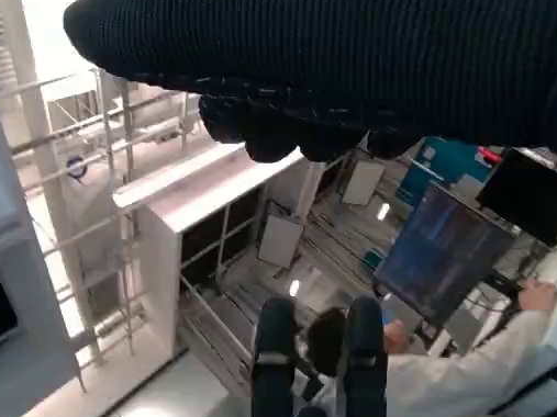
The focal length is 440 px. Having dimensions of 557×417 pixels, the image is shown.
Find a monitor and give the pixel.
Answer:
(437,254)

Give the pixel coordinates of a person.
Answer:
(437,390)

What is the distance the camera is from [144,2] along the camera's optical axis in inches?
2.93

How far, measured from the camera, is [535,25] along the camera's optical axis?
53 millimetres

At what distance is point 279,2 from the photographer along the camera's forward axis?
65 mm

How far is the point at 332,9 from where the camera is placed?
0.064 metres

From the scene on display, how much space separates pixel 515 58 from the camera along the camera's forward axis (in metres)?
0.056

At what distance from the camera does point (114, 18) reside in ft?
0.254

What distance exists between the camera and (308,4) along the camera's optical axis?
6.4cm

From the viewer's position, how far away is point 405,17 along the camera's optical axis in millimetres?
60

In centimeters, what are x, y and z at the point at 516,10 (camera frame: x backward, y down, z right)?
(-5.4, -2.4, 2.9)

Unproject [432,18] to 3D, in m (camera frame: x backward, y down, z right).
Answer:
(-0.059, -0.025, 0.020)
